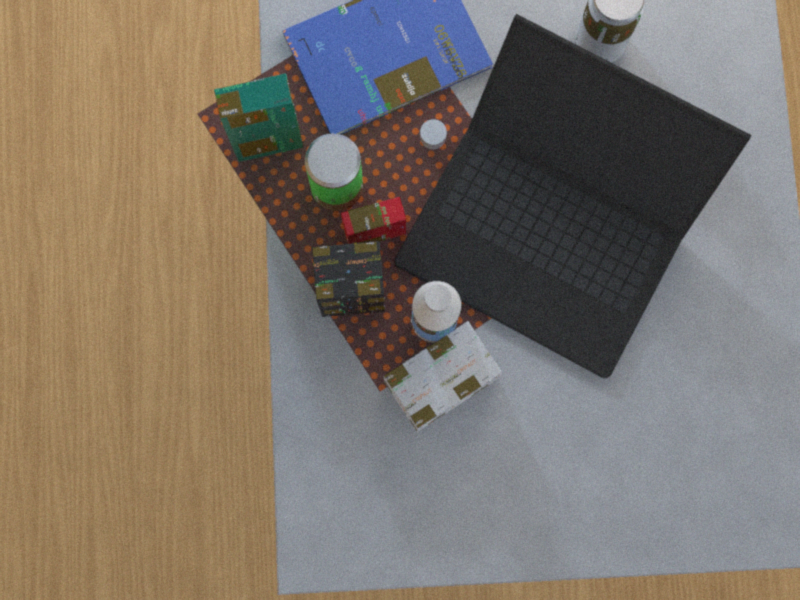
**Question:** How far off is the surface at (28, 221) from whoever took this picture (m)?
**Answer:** 2.49 metres

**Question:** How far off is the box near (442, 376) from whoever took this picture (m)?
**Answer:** 1.50 metres

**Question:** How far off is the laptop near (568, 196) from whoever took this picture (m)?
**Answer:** 1.59 metres

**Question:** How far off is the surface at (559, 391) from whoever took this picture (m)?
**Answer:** 1.56 metres

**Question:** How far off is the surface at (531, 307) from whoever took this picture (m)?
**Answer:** 1.56 metres

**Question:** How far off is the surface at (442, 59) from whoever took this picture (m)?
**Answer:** 1.62 metres

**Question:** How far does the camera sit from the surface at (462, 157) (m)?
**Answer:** 1.60 metres

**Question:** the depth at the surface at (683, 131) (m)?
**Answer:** 1.47 metres

